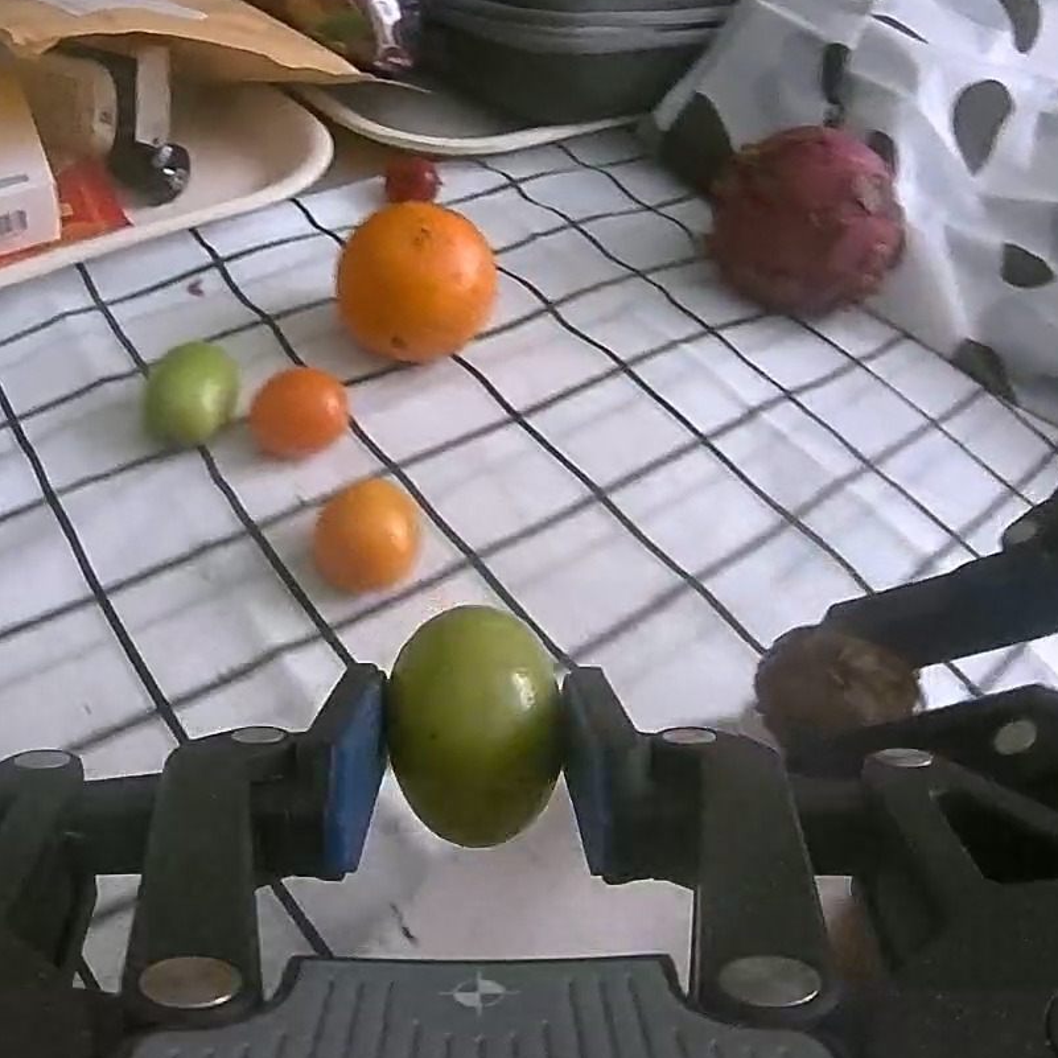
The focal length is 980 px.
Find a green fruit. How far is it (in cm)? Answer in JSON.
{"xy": [473, 684], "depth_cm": 14.5}
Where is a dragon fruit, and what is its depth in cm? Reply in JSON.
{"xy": [803, 208], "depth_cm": 33.8}
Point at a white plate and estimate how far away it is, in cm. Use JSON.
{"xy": [260, 148], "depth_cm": 40.5}
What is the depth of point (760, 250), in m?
0.35
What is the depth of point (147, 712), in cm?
22.2
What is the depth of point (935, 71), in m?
0.39
